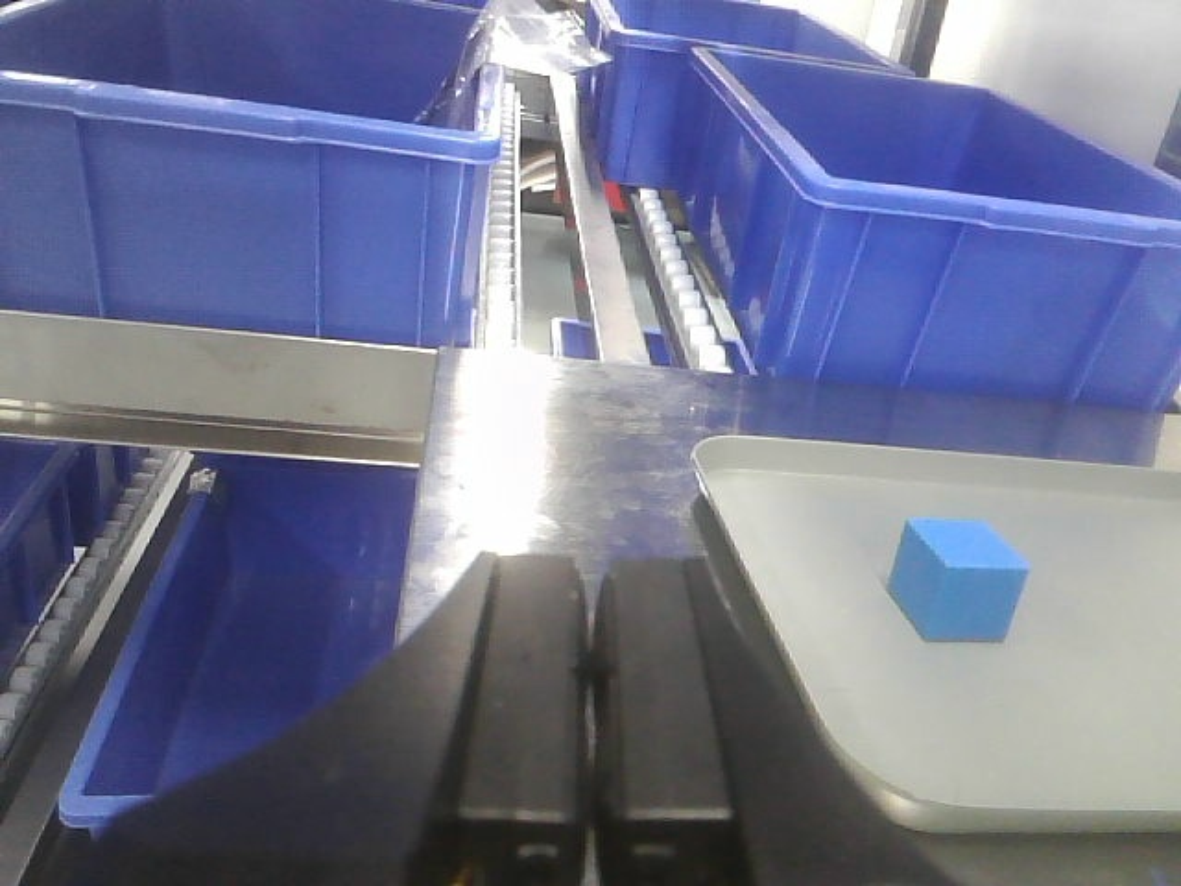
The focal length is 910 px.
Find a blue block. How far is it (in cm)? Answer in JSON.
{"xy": [956, 576], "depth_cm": 35.0}
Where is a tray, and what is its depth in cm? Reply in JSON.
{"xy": [1043, 730], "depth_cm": 32.6}
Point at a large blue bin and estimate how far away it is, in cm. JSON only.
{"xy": [905, 231], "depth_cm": 58.7}
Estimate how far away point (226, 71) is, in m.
0.878
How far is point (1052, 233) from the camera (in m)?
0.589
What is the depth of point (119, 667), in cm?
96.2
